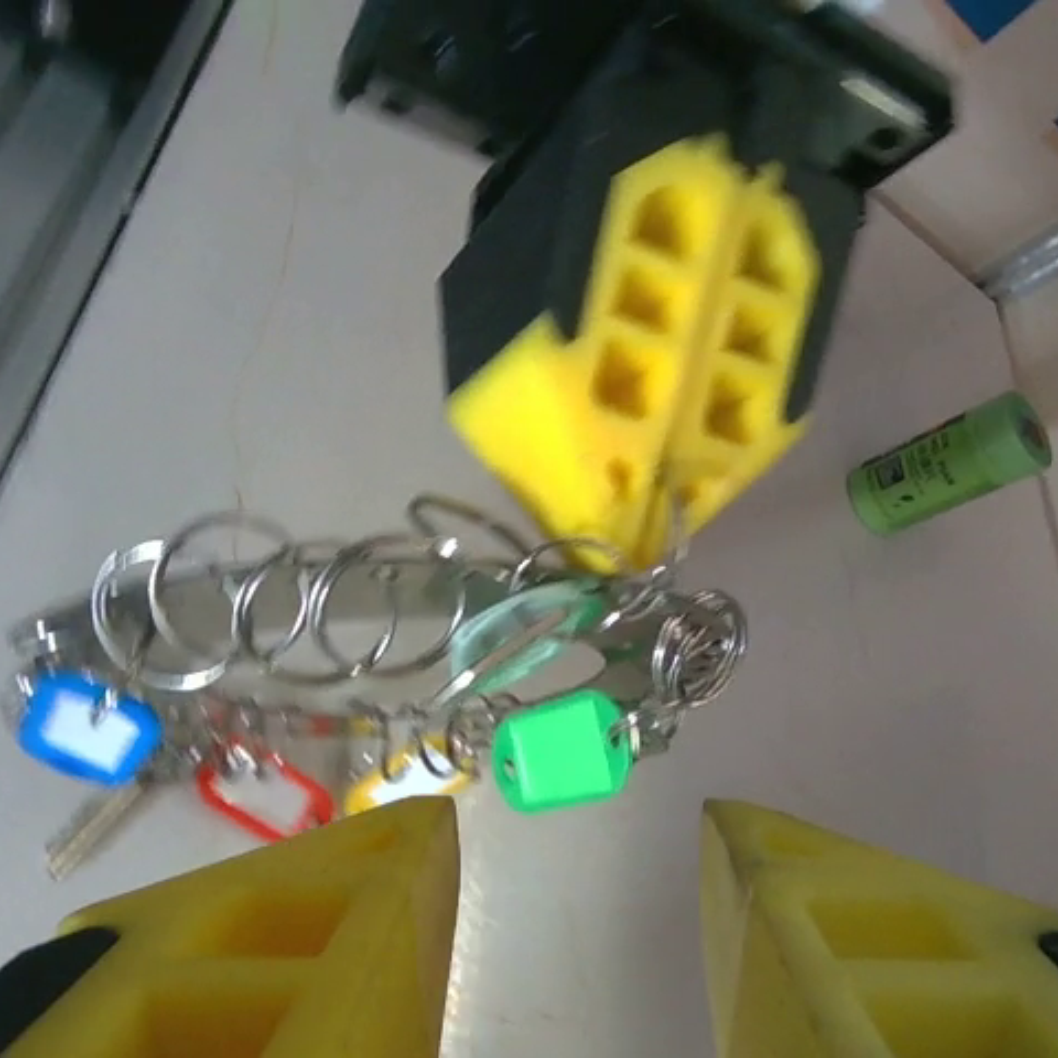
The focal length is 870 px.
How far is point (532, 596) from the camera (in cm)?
13.0
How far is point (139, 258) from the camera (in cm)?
30.9
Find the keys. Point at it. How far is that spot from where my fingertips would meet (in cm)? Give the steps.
Where the fingertips would meet: pixel (583, 838), depth: about 9.4 cm
Keys: pixel (554, 750), depth: about 16.4 cm
Forward = object depth - fingertip depth = 16.4 - 9.4 = 7.0 cm
Right of the fingertips: about -0.5 cm
Down from the fingertips: about 0.8 cm
Straight-line distance = sqrt(forward^2 + right^2 + down^2) = sqrt(7.0^2 + (-0.5)^2 + 0.8^2) = 7.1 cm
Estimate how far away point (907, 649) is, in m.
0.523
